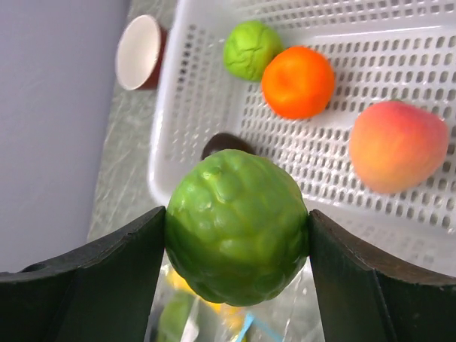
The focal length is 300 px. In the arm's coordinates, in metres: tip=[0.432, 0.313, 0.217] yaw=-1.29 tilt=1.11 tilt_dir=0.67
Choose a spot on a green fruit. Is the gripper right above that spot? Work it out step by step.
Green fruit: at (237, 226)
Where the gripper would land: (236, 216)
Error right in the image ~ 0.021 m
Error up in the image ~ -0.003 m
Image right, in the arm's axes = (cos(yaw), sin(yaw)) = (cos(-1.29), sin(-1.29)) = (0.277, -0.961)
Image up, in the arm's axes = (-sin(yaw), cos(yaw)) = (0.961, 0.277)
Move = error right * image right + error up * image up = 0.021 * (0.277, -0.961) + (-0.003) * (0.961, 0.277) = (0.003, -0.021) m
Target = tip + move = (0.432, 0.313) + (0.003, -0.021) = (0.435, 0.292) m
Distance to move = sqrt(0.003**2 + (-0.021)**2) = 0.021 m
Lined up (within 0.02 m)? 0.021 >= 0.02, so no
